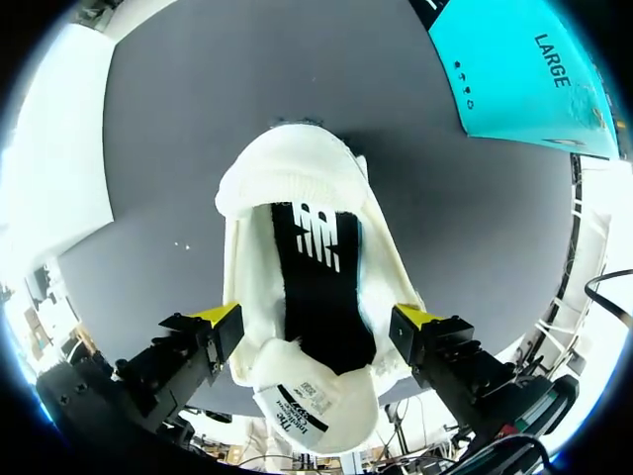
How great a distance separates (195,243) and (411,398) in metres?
0.415

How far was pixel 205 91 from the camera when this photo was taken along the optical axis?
0.461 feet

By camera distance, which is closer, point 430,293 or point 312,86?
point 312,86

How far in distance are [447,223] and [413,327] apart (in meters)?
0.141

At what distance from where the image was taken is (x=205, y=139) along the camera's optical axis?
6.04 inches

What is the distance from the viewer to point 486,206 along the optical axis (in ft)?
0.576

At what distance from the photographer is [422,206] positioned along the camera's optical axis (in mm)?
175

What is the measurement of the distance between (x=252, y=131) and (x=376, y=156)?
4.16 inches

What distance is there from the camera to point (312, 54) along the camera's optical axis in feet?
0.445

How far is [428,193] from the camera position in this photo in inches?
6.75

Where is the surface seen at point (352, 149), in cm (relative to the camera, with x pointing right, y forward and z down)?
(2.8, 16.1, -6.8)

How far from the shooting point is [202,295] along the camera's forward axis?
0.634ft

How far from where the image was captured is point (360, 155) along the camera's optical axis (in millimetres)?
161

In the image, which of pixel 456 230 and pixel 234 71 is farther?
pixel 456 230

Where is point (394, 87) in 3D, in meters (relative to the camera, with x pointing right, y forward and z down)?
(0.068, 0.145, -0.130)

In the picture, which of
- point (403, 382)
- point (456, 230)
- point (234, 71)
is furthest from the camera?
point (403, 382)

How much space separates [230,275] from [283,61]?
17.8 cm

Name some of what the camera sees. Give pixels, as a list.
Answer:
- insole [316, 287]
- tongue [312, 402]
